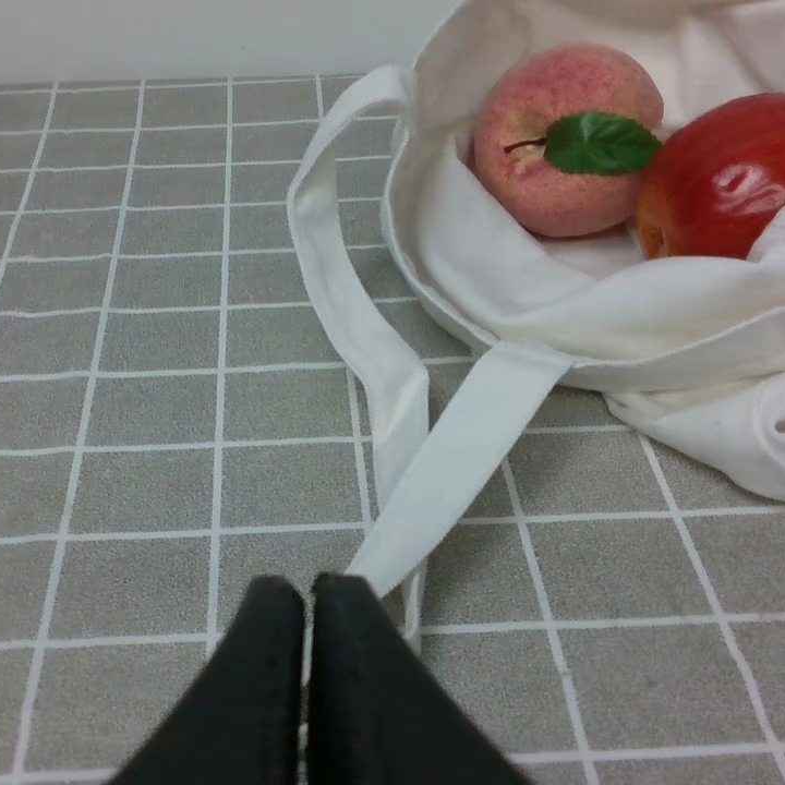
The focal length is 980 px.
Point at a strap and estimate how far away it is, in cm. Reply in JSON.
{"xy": [517, 372], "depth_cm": 30.4}
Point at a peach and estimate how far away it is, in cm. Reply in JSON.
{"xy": [580, 77], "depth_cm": 37.9}
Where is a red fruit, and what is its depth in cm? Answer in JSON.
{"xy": [735, 165], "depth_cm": 32.6}
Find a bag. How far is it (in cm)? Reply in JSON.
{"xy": [764, 361], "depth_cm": 29.7}
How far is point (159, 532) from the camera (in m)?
0.302
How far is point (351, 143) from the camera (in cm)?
48.6
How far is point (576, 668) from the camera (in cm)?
26.6
